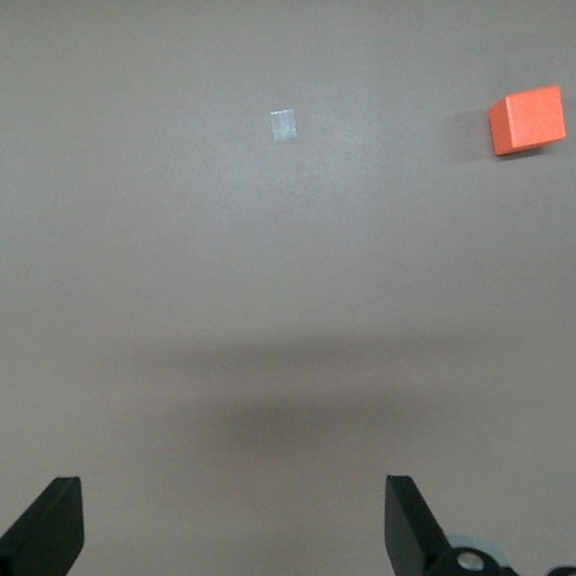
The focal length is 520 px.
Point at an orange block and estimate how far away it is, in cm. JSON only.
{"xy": [526, 121], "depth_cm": 47.8}
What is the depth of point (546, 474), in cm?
56.0
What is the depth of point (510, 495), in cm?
56.6
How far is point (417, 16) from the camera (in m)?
0.512
